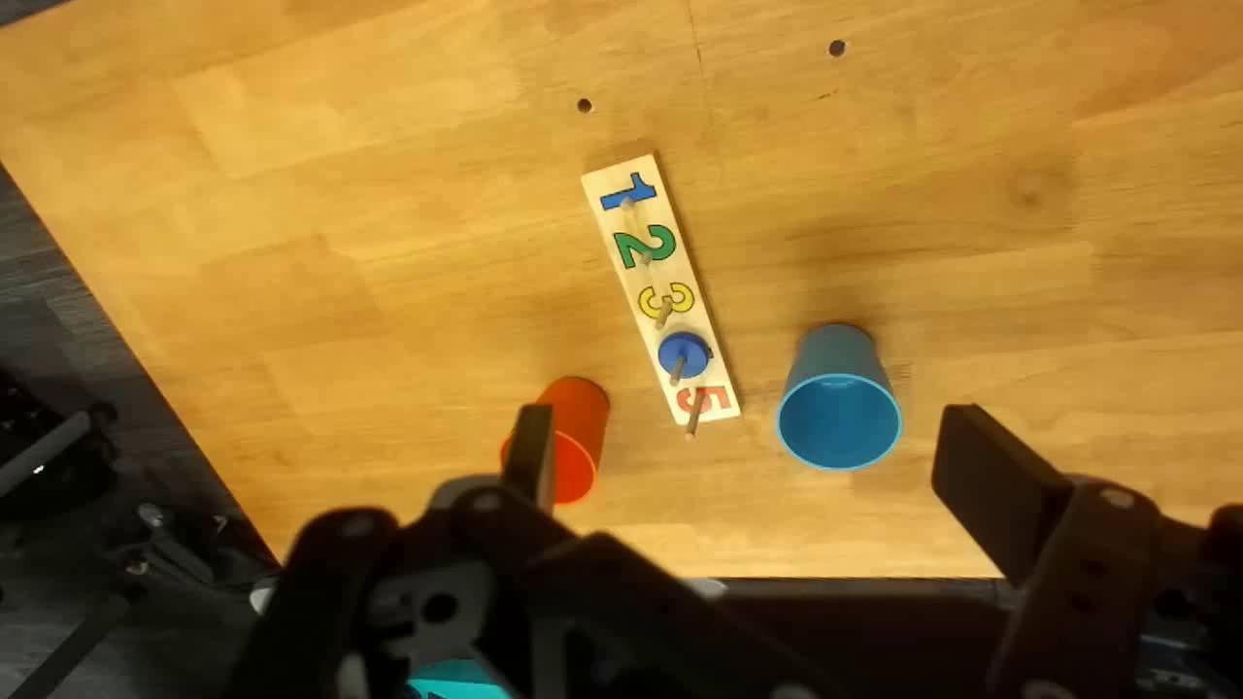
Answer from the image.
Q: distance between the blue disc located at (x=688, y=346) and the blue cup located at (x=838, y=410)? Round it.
Somewhere around 0.12 m.
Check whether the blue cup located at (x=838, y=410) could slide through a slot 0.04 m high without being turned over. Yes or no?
no
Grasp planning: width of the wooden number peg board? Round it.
Looks like 0.05 m.
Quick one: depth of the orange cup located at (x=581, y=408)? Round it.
I'd estimate 0.55 m.
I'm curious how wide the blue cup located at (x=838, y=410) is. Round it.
That'd be about 0.08 m.
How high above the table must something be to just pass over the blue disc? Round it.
Its top is 0.02 m up.
